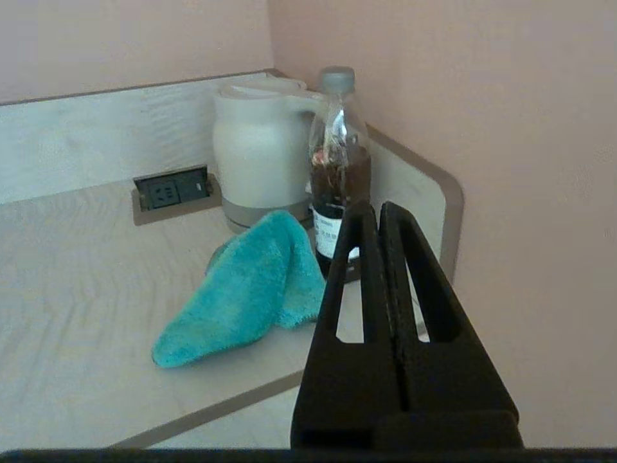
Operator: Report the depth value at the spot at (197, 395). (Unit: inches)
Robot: 14.9 inches
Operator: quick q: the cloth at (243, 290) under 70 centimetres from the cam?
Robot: yes
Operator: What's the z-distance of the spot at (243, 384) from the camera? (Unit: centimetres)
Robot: 38.2 centimetres
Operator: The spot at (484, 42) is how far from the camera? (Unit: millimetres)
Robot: 294 millimetres
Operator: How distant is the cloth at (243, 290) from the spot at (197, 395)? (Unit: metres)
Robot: 0.103 metres
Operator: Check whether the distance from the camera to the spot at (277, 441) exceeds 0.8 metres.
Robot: no
